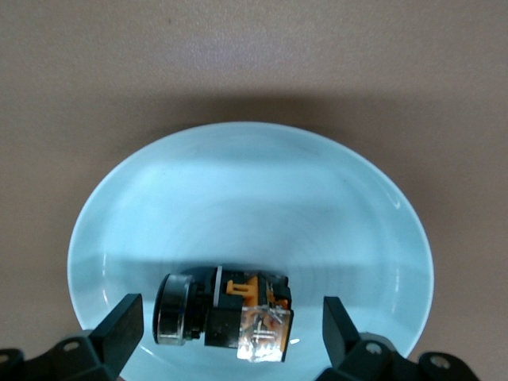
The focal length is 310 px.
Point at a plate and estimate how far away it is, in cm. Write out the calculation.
Pixel: (271, 198)
Opposite edges: (69, 251), (429, 251)
Size in the image = 429 - 69 = 360 px
Actual size ≈ 17.1 cm
Depth = focal length · actual size / size in the image = 310 · 17.1 / 360 = 14.7 cm
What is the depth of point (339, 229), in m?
0.158
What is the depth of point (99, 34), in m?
0.131
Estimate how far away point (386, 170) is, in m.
0.149
